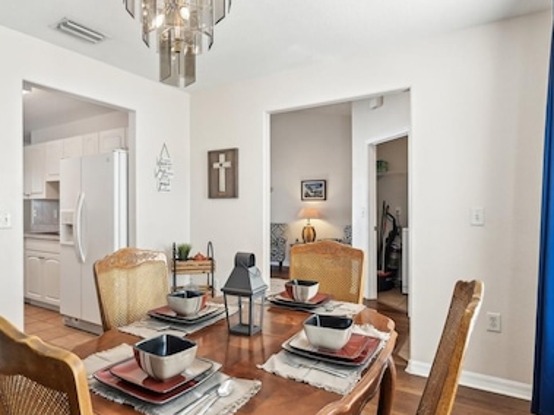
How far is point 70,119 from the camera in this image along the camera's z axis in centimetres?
479

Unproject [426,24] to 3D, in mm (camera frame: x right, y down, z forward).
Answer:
(951, -1210, 2811)

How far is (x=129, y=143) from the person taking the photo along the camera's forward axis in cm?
354

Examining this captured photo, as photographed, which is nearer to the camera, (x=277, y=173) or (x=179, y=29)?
(x=179, y=29)

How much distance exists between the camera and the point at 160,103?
147 inches

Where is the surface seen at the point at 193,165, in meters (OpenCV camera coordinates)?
(-0.88, -0.43, 4.04)

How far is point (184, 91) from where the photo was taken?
402 centimetres

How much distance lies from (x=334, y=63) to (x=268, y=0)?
3.65 ft

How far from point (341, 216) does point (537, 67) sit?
4.17 meters

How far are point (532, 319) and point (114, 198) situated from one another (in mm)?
3202

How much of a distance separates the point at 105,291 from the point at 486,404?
2355mm

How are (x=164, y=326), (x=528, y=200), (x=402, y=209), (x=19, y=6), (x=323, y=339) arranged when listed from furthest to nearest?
(x=402, y=209), (x=528, y=200), (x=19, y=6), (x=164, y=326), (x=323, y=339)

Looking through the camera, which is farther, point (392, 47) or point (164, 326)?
point (392, 47)

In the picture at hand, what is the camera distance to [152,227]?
3.64 meters

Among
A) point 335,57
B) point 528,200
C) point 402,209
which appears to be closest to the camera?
point 528,200

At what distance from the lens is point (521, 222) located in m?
2.80

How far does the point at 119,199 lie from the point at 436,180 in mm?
2586

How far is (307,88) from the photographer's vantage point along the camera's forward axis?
11.4ft

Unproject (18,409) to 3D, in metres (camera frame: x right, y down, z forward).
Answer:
(-0.50, 0.39, 0.71)

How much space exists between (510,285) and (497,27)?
5.47 feet

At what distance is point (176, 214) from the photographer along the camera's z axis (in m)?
3.92

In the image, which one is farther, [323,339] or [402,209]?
[402,209]

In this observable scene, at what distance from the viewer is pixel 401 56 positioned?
311 cm
